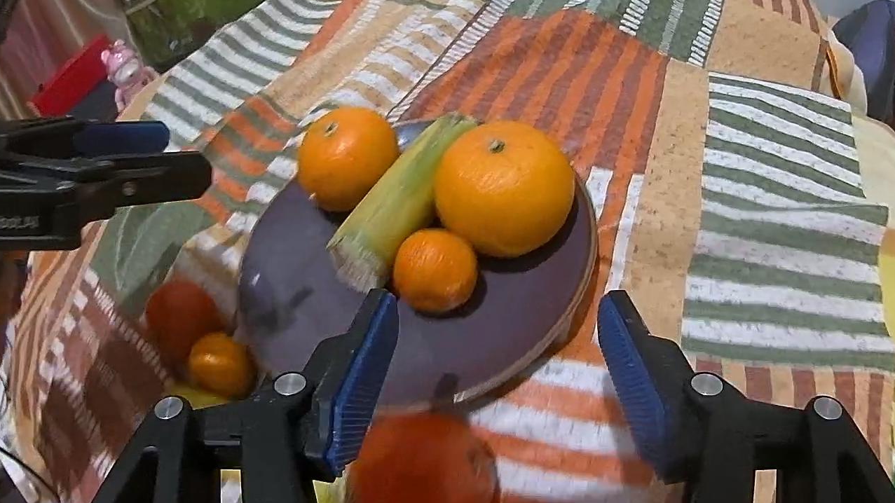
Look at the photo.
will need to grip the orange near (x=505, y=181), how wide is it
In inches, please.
2.5 in

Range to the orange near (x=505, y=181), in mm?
184 mm

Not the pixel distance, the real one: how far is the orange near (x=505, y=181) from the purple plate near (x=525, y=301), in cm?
5.4 cm

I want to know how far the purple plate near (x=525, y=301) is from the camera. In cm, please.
19.0 cm

